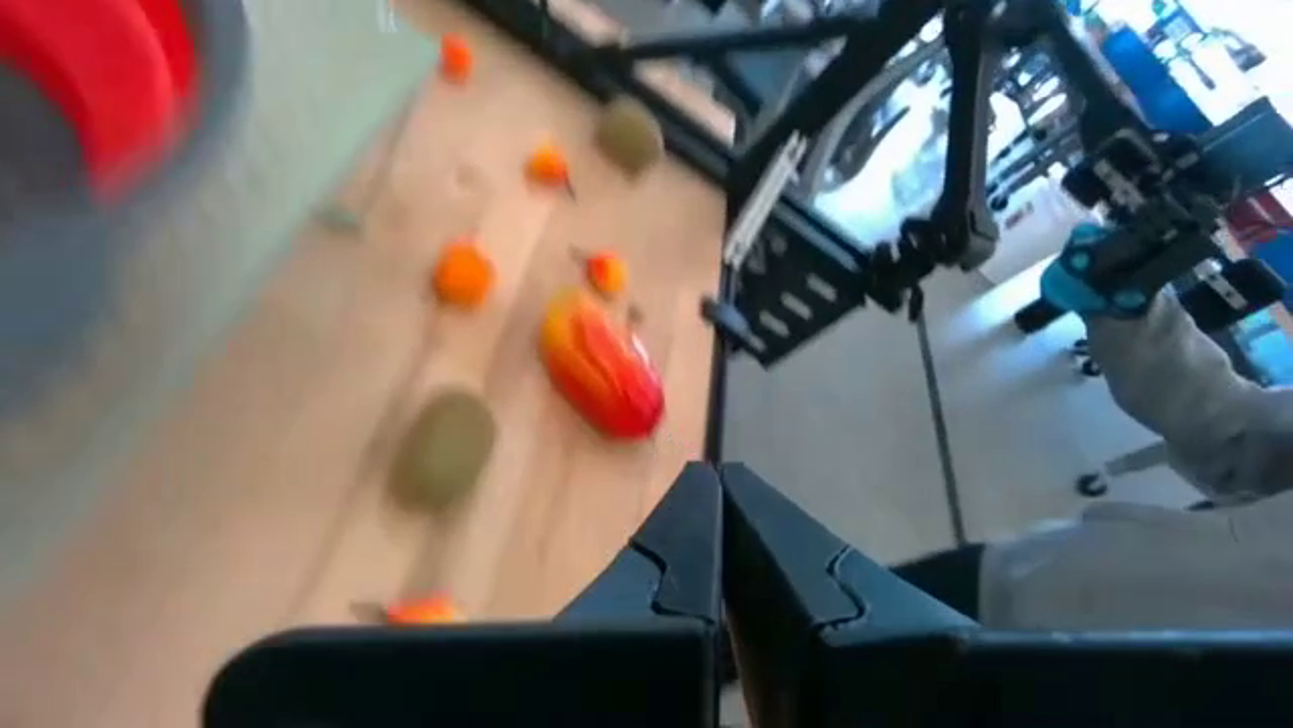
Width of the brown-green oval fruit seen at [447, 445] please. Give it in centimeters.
around 4.4 cm
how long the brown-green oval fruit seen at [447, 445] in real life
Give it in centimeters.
around 6.9 cm
